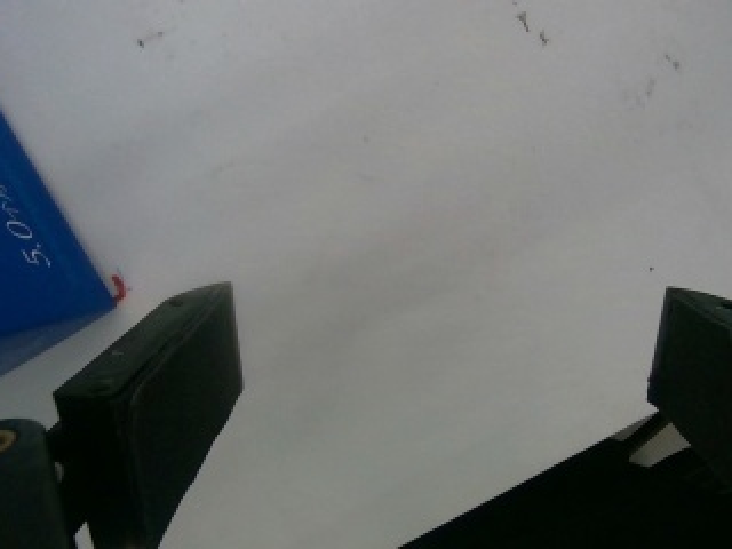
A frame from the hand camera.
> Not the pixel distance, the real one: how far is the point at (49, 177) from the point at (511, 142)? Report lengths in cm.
Somewhere around 17.7 cm.
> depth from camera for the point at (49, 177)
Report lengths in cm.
I'd say 19.4 cm.
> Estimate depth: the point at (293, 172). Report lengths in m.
Roughly 0.192 m from the viewpoint.
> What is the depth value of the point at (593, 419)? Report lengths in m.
Somewhere near 0.198 m.
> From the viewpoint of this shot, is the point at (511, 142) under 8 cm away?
nope
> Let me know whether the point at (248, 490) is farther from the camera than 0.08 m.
yep
